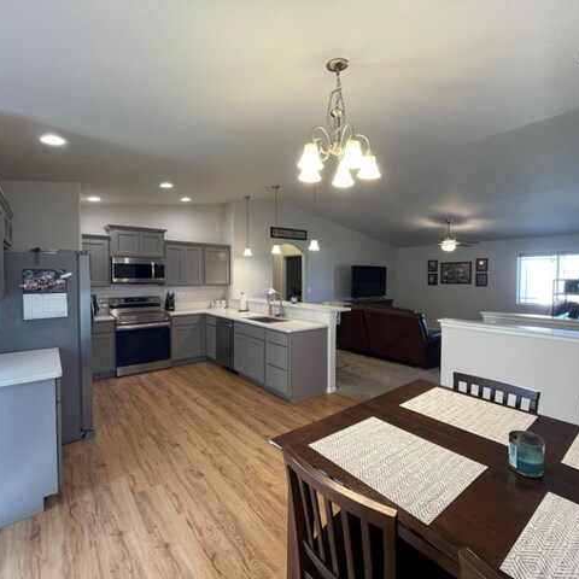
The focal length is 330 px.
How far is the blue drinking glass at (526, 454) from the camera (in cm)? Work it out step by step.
Edge pixels: (527, 430), (527, 477)
Physical size ≈ 16.0 cm
Size in pixels = 477 - 430 = 47 px
Depth = focal length · physical size / size in pixels = 330 · 16.0 / 47 = 112.3 cm
